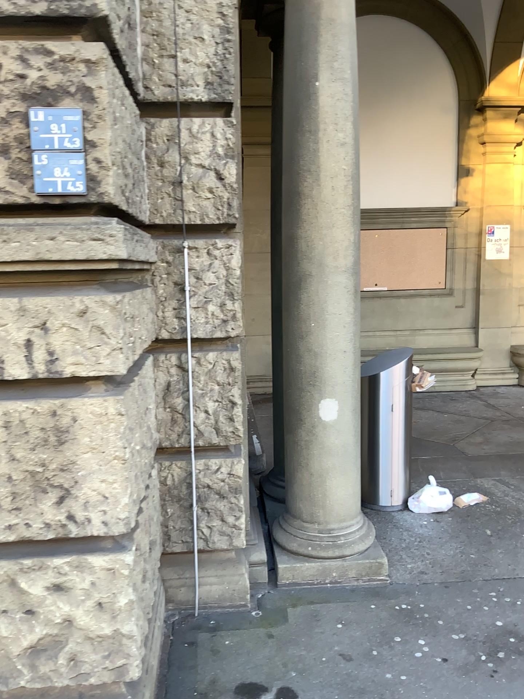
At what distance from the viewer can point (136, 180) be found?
234cm

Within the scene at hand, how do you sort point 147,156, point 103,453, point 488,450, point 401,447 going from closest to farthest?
1. point 103,453
2. point 147,156
3. point 401,447
4. point 488,450

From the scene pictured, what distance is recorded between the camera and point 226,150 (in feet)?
8.24

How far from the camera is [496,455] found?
464cm

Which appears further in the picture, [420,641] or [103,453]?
[420,641]

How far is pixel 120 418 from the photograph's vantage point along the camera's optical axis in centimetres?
179

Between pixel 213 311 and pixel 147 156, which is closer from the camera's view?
pixel 147 156

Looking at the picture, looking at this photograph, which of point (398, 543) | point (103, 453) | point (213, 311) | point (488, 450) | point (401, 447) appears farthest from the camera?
point (488, 450)

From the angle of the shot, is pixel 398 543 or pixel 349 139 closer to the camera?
pixel 349 139

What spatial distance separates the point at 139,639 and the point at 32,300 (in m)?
1.15

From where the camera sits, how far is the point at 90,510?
180 centimetres

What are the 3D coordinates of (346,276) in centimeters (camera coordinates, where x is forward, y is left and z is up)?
(290, -43, 33)

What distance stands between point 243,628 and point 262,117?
114 inches

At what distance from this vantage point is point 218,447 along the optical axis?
269cm

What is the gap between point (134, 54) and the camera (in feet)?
7.23

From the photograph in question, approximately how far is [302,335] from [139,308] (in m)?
1.23

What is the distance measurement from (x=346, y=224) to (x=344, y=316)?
0.46m

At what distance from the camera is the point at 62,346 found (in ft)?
5.62

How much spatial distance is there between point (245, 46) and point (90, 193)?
2.37 m

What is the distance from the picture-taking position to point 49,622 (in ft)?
6.06

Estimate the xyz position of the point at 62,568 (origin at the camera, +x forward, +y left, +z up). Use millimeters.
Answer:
(1825, 623, -711)

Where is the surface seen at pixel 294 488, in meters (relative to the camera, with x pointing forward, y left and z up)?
(3.05, -0.18, -0.77)

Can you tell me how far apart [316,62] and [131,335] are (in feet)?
5.72
